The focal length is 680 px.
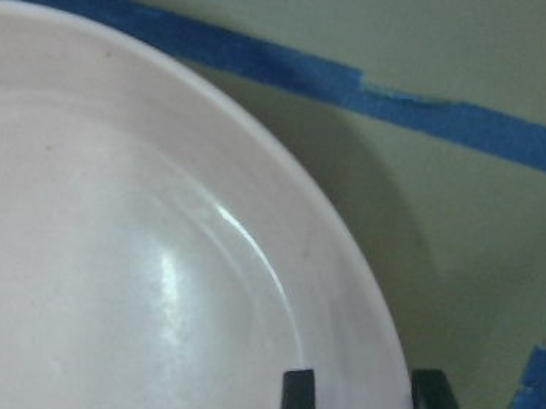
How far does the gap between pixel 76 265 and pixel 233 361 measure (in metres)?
0.05

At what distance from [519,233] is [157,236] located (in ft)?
0.29

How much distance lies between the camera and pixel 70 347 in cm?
18.7

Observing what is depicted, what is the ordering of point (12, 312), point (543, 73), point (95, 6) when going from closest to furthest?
point (543, 73), point (95, 6), point (12, 312)

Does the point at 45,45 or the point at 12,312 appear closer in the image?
the point at 45,45

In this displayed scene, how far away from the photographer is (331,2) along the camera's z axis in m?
0.15

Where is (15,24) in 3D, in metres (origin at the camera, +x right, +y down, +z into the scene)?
(-0.058, -0.041, 0.154)

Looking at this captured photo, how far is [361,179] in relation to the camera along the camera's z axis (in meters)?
0.16

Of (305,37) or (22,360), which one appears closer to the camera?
(305,37)

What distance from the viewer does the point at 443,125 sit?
0.15 meters

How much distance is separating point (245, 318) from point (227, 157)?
0.139 ft

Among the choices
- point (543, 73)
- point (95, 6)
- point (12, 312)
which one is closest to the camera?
point (543, 73)

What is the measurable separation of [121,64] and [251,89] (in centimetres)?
3.0

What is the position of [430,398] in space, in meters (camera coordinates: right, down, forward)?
(0.033, 0.040, 0.142)

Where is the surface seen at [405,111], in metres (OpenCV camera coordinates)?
(0.030, -0.021, 0.152)

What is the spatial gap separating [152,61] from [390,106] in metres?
0.06

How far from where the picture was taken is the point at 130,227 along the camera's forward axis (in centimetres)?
17.2

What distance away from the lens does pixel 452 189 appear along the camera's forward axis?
0.15 meters

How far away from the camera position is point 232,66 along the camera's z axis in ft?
0.52

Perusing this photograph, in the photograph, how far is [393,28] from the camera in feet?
0.48

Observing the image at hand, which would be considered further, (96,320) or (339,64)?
(96,320)

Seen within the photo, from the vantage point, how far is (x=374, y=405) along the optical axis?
0.16 meters

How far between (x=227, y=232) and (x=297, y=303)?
0.080 feet
